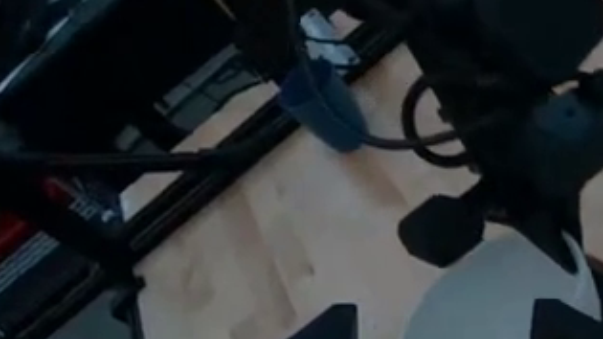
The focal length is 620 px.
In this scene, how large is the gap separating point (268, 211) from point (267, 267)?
0.089m

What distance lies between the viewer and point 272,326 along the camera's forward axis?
69.9 cm

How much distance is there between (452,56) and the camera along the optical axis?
1.162 feet

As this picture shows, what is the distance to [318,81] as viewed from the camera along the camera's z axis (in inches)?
29.66

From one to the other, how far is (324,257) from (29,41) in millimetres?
817

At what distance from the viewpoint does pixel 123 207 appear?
40.46 inches

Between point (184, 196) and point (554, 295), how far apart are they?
24.61 inches

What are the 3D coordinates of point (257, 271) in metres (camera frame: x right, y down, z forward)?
(-0.052, 0.125, 0.770)

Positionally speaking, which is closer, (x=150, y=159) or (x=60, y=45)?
(x=150, y=159)

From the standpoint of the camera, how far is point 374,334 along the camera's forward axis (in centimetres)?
60.8

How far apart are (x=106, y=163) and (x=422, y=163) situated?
0.411 metres

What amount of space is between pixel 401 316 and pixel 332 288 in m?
0.102

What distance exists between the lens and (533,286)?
1.408 feet

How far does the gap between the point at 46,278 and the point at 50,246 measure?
51 mm

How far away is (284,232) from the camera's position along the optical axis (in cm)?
78.1

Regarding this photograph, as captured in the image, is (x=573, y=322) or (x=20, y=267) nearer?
(x=573, y=322)

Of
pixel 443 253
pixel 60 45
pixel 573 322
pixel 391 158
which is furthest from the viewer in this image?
pixel 60 45

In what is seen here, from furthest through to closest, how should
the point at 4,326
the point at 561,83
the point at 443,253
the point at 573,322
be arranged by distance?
the point at 4,326 > the point at 443,253 > the point at 561,83 > the point at 573,322

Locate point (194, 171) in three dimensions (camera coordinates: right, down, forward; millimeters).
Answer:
(-149, 5, 920)

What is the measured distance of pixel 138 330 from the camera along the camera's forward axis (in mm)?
843

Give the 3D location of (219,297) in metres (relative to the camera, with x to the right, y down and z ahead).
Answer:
(-0.100, 0.160, 0.783)

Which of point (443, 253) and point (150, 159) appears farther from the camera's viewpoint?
point (150, 159)

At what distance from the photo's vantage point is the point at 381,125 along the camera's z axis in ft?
2.592
